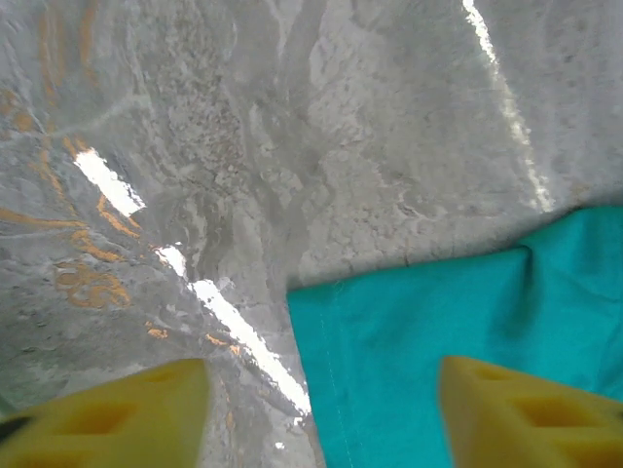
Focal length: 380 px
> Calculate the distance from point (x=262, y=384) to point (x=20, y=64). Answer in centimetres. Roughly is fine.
13
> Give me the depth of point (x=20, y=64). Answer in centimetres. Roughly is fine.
11
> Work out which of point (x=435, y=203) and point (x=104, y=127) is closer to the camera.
point (x=104, y=127)
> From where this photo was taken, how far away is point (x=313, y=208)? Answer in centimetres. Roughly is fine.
13
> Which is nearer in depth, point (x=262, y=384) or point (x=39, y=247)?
point (x=39, y=247)
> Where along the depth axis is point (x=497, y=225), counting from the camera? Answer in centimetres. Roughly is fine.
14
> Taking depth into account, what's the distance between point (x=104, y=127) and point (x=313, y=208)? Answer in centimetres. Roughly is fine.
7
